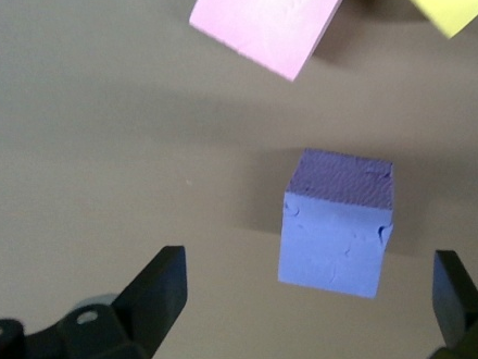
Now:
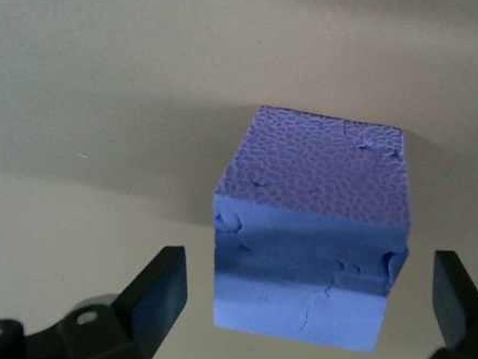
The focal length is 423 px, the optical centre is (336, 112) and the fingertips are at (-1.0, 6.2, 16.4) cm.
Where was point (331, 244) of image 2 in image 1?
[349, 222]
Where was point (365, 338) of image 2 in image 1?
[370, 286]
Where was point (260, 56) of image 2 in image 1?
[306, 118]
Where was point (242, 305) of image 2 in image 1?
[296, 264]
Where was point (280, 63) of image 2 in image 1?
[318, 122]
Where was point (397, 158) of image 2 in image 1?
[388, 177]
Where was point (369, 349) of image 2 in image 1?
[373, 295]
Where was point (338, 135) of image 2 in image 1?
[352, 164]
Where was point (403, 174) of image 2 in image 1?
[390, 185]
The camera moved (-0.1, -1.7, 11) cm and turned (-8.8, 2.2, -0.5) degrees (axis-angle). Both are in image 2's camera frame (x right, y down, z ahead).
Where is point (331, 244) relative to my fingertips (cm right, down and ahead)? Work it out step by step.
Match in image 1: (349, 222)
Lens distortion: small
Corrected for the turn = (349, 222) rotated by (8.8, -2.2, 0.5) degrees = (332, 155)
Parallax in y = 155 − 244 = -89 px
Pixels from centre = 155 − 112 = 43 px
Depth = (focal length × move down − pixels from centre × move ahead) ÷ parallax = (423 × (-1.7) − 43 × 11) ÷ (-89) = (-719.1 − 473) ÷ (-89) = -1192.1 ÷ (-89) = 13.4 cm
Right of the camera = (x − centre x) × depth ÷ focal length = (331 − 336) × 13.4 ÷ 423 = -0.2 cm
Down from the camera = (y − centre y) × depth ÷ focal length = (244 − 112) × 13.4 ÷ 423 = 4.2 cm
Offset = (right, down, depth) − fingertips = (-0.2, 4.2, 13.4) − (-1.0, 6.2, 16.4) = (0.8, -2.0, -3.0) cm
Between the fingers? no
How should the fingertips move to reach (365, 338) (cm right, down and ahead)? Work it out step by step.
Match in image 1: (370, 286)
Lens distortion: small
Corrected for the turn = (370, 286) rotated by (8.8, -2.2, 0.5) degrees = (351, 214)
Parallax in y = 214 − 338 = -124 px
Pixels from centre = 214 − 112 = 102 px
Depth = (focal length × move down − pixels from centre × move ahead) ÷ parallax = (423 × (-1.7) − 102 × 11) ÷ (-124) = (-719.1 − 1122) ÷ (-124) = -1841.1 ÷ (-124) = 14.8 cm
Right of the camera = (x − centre x) × depth ÷ focal length = (365 − 336) × 14.8 ÷ 423 = 1.0 cm
Down from the camera = (y − centre y) × depth ÷ focal length = (338 − 112) × 14.8 ÷ 423 = 7.9 cm
Offset = (right, down, depth) − fingertips = (1.0, 7.9, 14.8) − (-1.0, 6.2, 16.4) = (2.0, 1.7, -1.6) cm
Between the fingers? maybe
